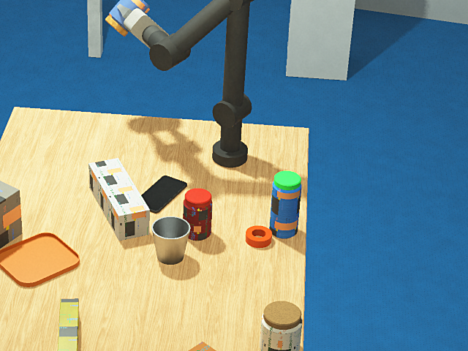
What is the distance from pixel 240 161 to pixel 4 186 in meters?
0.61

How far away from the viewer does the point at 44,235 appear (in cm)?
275.8

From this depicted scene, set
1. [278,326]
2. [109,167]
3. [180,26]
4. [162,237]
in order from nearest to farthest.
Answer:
1. [278,326]
2. [162,237]
3. [109,167]
4. [180,26]

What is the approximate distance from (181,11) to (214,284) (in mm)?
3205

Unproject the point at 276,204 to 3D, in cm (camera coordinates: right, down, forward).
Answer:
(9.4, 6.4, 274.9)

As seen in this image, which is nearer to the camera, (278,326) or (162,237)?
(278,326)

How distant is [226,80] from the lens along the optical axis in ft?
9.58

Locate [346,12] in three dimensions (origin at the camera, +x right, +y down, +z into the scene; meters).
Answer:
(0.458, -0.664, 5.037)

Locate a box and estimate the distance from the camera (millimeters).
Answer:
(119, 199), 2776 millimeters

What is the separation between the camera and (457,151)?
4.79 meters

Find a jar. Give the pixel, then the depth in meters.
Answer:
[281,327], 2.409 meters

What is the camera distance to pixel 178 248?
2.67 meters

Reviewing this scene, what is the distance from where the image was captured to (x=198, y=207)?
272.1cm

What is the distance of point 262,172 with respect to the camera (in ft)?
9.91

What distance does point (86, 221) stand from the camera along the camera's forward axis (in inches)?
110.90

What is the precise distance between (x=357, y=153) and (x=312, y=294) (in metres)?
0.89

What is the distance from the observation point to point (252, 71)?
17.213ft

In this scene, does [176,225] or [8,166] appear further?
[8,166]

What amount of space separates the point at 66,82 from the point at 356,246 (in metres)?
1.53
